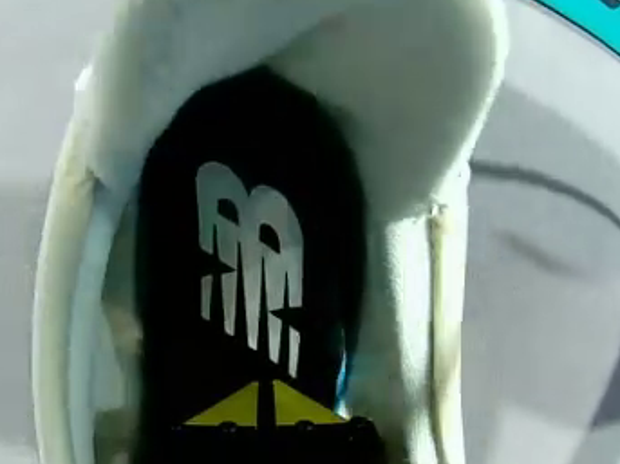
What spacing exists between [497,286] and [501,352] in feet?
0.113

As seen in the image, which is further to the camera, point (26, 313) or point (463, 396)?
point (463, 396)

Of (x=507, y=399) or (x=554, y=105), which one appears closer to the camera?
(x=507, y=399)

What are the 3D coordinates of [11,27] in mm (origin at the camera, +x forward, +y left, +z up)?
(124, 140, 103)

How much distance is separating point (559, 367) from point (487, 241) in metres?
0.099

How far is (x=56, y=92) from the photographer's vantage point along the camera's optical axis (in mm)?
128

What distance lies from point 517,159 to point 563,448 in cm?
18.8

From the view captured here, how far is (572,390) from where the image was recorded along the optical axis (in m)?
0.188

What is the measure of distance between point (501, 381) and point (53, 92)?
252 millimetres

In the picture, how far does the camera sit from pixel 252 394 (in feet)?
0.300

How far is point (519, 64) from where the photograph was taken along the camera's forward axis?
21.2 cm

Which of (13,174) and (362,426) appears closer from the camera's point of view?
(362,426)

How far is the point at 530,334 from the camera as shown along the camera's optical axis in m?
0.180

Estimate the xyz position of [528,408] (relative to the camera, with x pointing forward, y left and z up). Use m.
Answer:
(0.175, -0.127, -0.097)

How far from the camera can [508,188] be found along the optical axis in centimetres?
18.8

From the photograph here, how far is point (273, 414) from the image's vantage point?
3.27 inches

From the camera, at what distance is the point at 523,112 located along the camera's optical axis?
0.667ft

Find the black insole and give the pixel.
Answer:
(259, 228)
